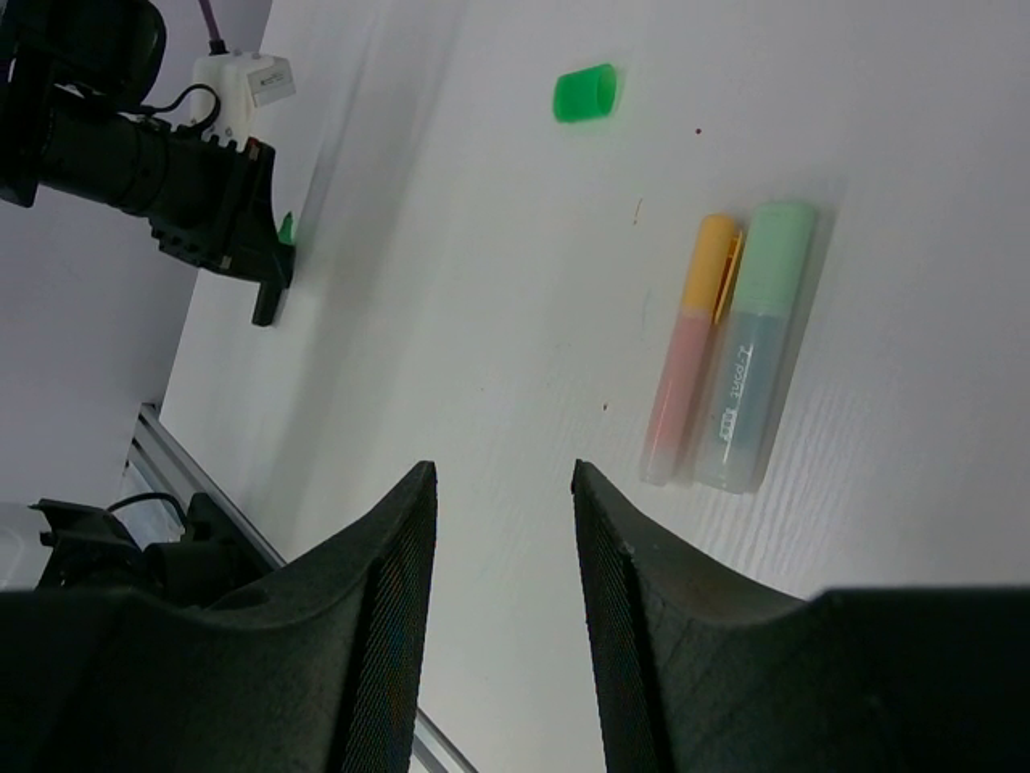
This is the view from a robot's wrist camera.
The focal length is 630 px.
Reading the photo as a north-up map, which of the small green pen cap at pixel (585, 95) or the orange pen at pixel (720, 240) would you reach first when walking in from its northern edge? The small green pen cap
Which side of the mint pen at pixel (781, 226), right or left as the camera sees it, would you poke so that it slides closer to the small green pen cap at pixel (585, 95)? Right
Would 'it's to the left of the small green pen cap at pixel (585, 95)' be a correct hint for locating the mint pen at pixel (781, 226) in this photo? No
